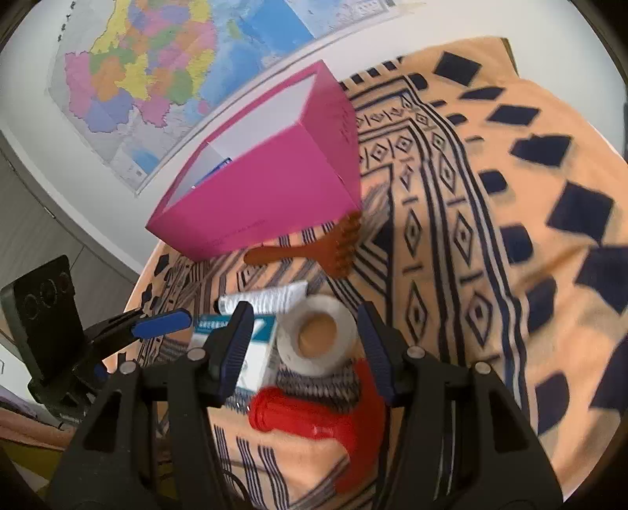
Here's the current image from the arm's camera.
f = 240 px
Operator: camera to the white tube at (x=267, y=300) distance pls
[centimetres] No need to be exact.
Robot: Roughly 20 centimetres from the viewpoint.
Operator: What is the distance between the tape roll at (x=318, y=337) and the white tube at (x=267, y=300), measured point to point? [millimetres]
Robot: Somewhere around 60 millimetres.
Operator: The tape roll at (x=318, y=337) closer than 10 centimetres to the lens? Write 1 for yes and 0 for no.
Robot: 0
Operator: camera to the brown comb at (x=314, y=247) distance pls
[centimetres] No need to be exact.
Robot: I'd say 22 centimetres.
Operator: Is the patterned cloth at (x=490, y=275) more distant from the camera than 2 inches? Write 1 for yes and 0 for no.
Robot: 1
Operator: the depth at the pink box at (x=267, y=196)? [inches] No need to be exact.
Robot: About 9 inches from the camera.
